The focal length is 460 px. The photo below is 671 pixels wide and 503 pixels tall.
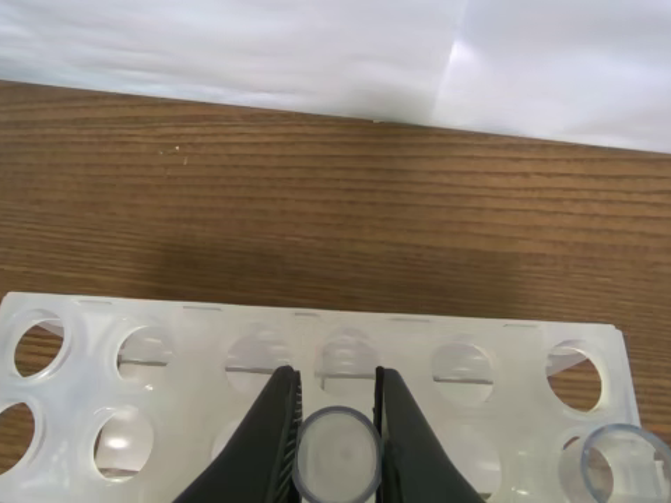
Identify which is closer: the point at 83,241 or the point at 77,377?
the point at 77,377

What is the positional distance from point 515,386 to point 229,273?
0.517 ft

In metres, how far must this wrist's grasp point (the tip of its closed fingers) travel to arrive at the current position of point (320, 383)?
0.02

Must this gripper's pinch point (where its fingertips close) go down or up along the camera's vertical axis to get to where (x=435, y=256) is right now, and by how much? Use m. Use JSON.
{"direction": "up", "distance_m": 0.029}

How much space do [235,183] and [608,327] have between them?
0.20 meters

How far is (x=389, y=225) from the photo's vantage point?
247mm

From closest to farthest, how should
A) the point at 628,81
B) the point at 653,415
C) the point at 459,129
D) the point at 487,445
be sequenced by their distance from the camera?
the point at 487,445 → the point at 653,415 → the point at 628,81 → the point at 459,129

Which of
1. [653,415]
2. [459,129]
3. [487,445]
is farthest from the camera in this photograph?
[459,129]

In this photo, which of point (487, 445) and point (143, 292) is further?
point (143, 292)

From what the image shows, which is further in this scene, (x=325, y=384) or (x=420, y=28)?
(x=420, y=28)

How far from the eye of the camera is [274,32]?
9.26 inches

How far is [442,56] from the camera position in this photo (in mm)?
231

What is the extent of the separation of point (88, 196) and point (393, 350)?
8.47 inches

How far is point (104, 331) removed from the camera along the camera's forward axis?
12.7cm

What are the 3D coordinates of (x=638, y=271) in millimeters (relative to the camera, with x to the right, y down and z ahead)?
(158, 11, 237)

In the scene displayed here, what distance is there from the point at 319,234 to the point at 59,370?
145 mm

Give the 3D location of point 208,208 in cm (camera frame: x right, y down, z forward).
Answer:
(-7.0, -2.4, 25.4)

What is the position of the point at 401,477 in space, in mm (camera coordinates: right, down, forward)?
(10, 33, 65)

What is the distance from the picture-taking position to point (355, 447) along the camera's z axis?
0.240 feet

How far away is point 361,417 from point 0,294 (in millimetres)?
237

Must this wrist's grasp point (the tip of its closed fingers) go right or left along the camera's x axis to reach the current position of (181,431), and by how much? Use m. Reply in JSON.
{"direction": "left", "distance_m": 0.040}

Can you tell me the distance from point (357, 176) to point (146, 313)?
16.0 cm

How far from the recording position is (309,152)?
26.8 centimetres

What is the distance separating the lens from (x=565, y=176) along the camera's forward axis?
0.860 ft

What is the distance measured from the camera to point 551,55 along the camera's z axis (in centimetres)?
22.3

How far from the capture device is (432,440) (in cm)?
7.4

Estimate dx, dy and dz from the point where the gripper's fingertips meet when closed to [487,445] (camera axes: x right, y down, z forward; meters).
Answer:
(0.037, 0.017, 0.013)
